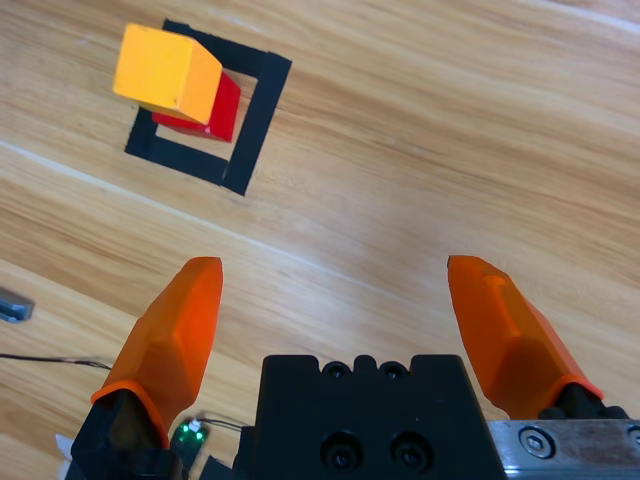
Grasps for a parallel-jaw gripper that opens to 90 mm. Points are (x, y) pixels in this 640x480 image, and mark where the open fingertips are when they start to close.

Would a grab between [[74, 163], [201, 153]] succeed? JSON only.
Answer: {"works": false, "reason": "misses"}

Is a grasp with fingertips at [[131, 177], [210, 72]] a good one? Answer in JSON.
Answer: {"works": false, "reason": "finger_hits_object"}

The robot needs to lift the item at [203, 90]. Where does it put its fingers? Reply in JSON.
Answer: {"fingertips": [[160, 145], [198, 23]]}

